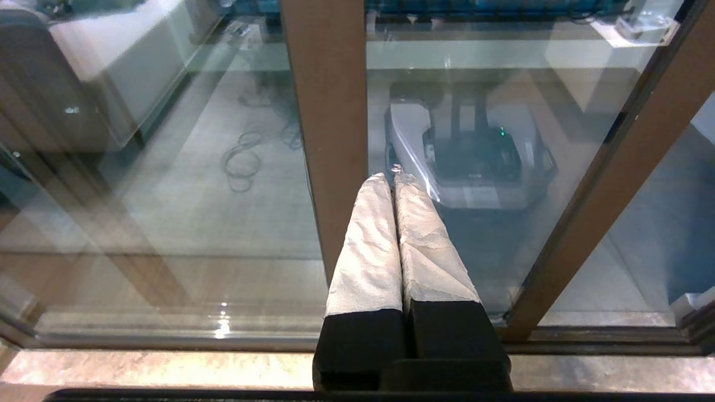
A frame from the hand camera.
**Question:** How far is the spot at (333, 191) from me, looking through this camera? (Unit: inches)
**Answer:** The depth of the spot at (333, 191) is 10.3 inches.

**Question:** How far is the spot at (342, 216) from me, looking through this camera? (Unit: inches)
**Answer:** The depth of the spot at (342, 216) is 11.2 inches.

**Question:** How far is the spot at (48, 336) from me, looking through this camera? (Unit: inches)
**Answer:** The depth of the spot at (48, 336) is 27.3 inches.

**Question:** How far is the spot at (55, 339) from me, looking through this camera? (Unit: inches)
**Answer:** The depth of the spot at (55, 339) is 27.5 inches.

